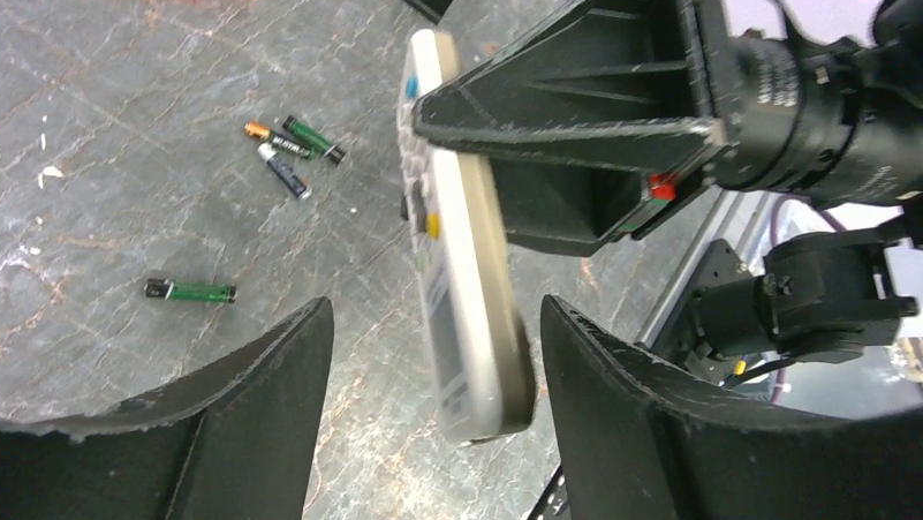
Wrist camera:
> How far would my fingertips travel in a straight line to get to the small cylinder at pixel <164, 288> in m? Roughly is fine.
0.17 m, roughly.
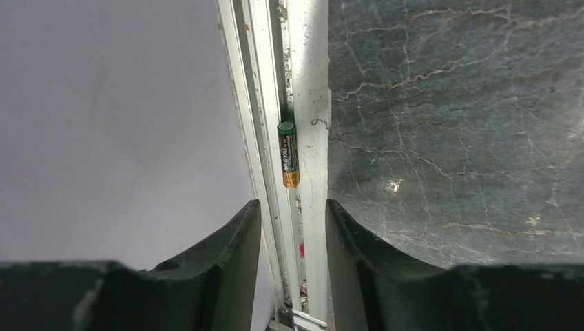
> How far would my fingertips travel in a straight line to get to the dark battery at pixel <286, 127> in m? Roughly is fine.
0.04 m, roughly.
